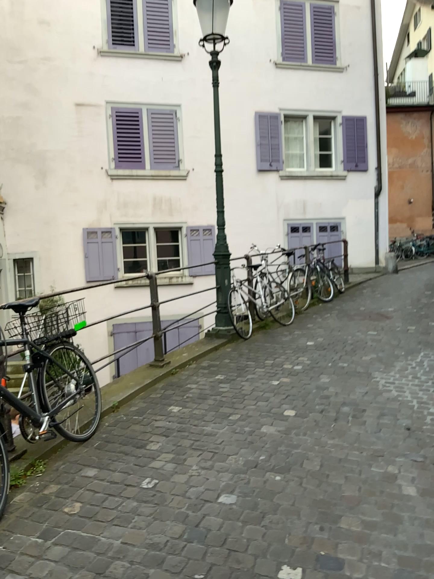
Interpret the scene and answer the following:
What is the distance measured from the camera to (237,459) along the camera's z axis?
9.68 ft

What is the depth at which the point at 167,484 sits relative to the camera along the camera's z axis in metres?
2.68

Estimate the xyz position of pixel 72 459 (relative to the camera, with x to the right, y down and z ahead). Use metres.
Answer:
(-0.90, 1.05, 2.99)

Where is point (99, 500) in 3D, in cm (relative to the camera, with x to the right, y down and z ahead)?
(-62, 111, 255)

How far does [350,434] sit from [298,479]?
693 millimetres

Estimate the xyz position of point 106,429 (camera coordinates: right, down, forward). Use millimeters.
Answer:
(-788, 1001, 3422)

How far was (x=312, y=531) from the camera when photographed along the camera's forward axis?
224 cm

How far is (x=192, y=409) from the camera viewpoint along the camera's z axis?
3777 millimetres

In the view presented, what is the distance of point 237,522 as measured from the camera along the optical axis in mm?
2324

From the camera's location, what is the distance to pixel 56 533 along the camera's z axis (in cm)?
229

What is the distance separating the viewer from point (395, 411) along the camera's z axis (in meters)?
3.56

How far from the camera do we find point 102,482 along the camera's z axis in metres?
2.72

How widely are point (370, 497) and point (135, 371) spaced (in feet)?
9.37

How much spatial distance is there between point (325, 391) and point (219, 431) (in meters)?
1.14

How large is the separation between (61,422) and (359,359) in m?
2.89

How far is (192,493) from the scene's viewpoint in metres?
2.59
